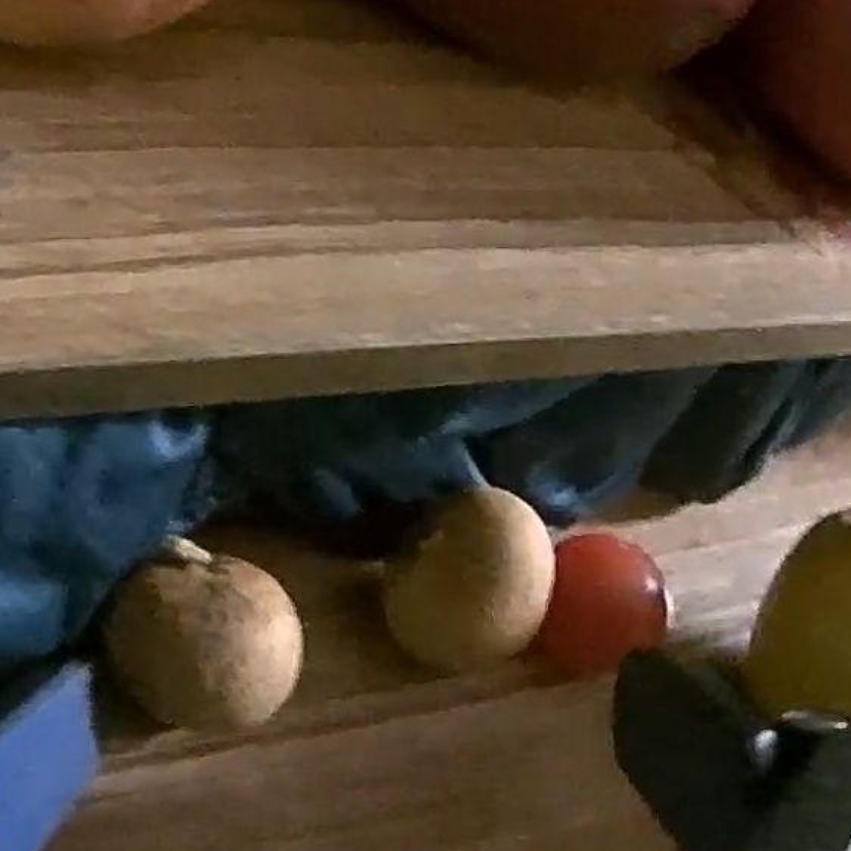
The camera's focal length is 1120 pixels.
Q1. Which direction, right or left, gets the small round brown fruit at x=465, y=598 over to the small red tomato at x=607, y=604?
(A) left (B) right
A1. B

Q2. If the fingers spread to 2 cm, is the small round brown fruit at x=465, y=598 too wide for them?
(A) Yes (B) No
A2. A

